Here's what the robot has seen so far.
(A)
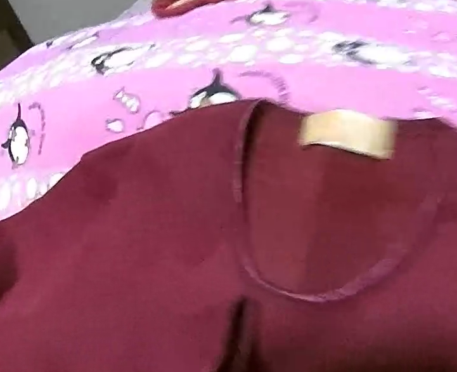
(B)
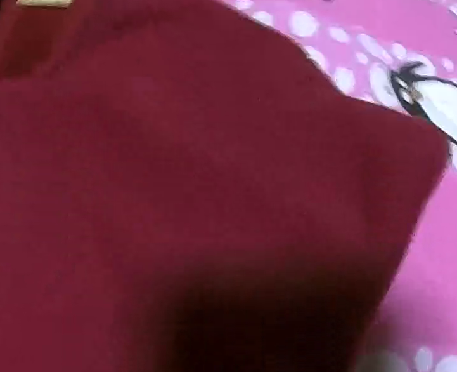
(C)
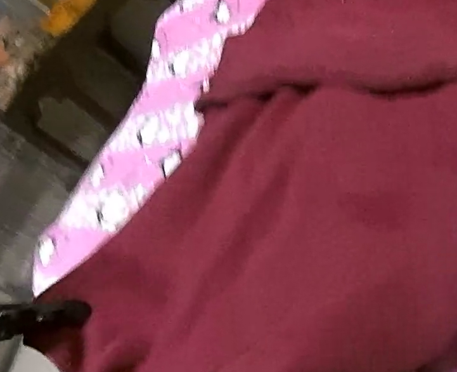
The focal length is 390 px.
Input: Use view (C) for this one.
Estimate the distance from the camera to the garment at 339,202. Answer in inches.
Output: 8.9 inches
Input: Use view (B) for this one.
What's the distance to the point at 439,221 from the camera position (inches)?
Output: 5.3 inches
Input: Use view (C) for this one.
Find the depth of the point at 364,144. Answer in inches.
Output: 9.4 inches
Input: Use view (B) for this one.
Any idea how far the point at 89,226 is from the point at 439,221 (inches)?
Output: 5.1 inches
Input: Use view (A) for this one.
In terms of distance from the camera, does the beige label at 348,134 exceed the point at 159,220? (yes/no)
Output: no
